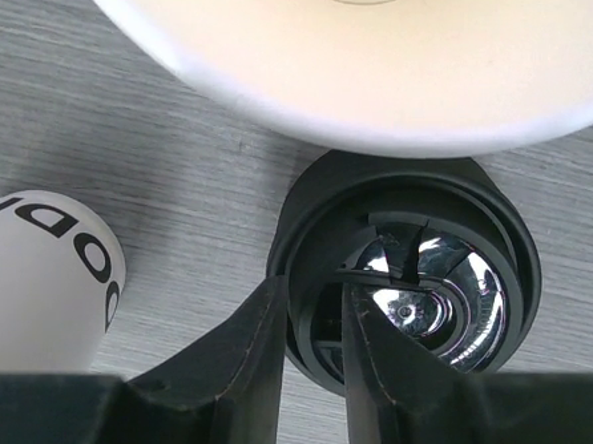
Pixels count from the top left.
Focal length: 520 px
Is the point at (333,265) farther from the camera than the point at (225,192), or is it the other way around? The point at (225,192) is the farther one.
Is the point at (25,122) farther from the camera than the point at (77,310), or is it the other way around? The point at (25,122) is the farther one.
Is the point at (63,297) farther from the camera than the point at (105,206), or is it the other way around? The point at (105,206) is the farther one.
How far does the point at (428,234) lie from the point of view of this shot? Depth: 14 cm.
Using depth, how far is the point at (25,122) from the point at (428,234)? Roughly 15 cm in a straight line.
